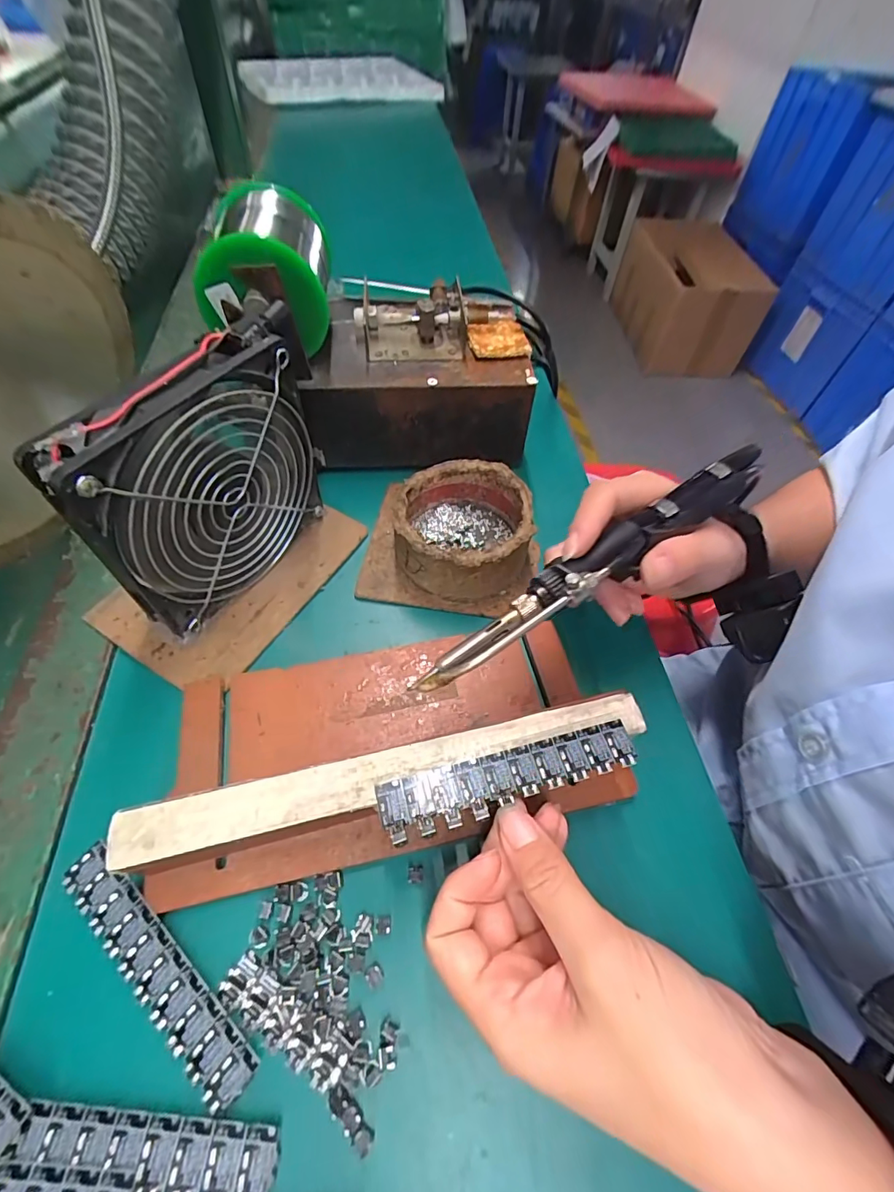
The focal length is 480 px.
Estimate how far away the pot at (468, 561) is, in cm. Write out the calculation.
Opposite edges: (464, 460), (464, 602)
Real size across the line of sight ≈ 8.8 cm
Apparent size = 602 − 460 = 142 px
Distance from the camera = focal length × real size / apparent size = 480 × 8.8 / 142 = 29.7 cm
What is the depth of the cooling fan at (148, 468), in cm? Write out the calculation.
Opposite edges: (23, 475), (290, 316)
Real size across the line of sight ≈ 15.9 cm
Apparent size = √((290 − 23)² + (475 − 316)²) = 311 px
Distance from the camera = focal length × real size / apparent size = 480 × 15.9 / 311 = 24.5 cm
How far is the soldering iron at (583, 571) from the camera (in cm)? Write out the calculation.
Opposite edges: (409, 688), (758, 470)
Real size across the line of sight ≈ 18.5 cm
Apparent size = √((758 − 409)² + (688 − 470)²) = 411 px
Distance from the camera = focal length × real size / apparent size = 480 × 18.5 / 411 = 21.6 cm
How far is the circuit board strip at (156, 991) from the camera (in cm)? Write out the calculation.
Opposite edges: (84, 853), (242, 1094)
Real size across the line of sight ≈ 11.1 cm
Apparent size = √((242 − 84)² + (1094 − 853)²) = 288 px
Distance from the camera = focal length × real size / apparent size = 480 × 11.1 / 288 = 18.5 cm
